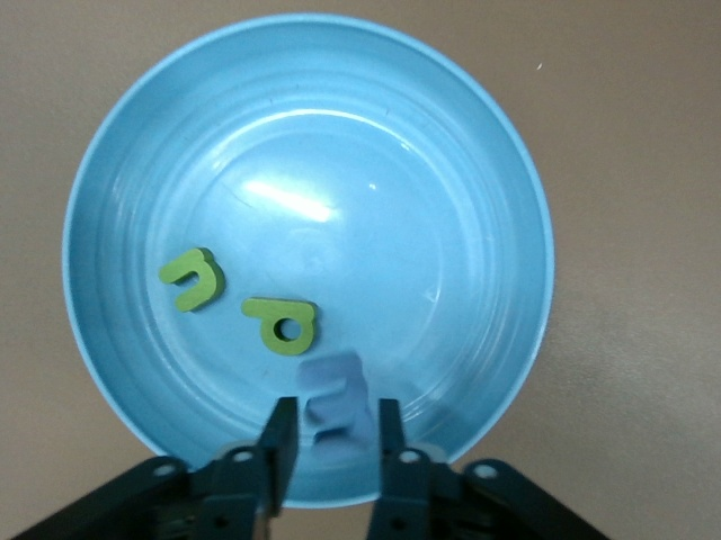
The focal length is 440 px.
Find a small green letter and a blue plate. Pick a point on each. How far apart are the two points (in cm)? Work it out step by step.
Small green letter: at (274, 312), depth ≈ 19.1 cm
Blue plate: at (344, 177), depth ≈ 19.1 cm
Gap across the image ≈ 6.7 cm
Depth gap = 19.1 − 19.1 = 0.0 cm
Straight-line distance = √(gap across the image² + depth gap²) = √(6.7² + 0.0²) = 6.7 cm
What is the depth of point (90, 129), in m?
0.20
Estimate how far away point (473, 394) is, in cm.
18.2
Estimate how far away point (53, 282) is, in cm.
20.4
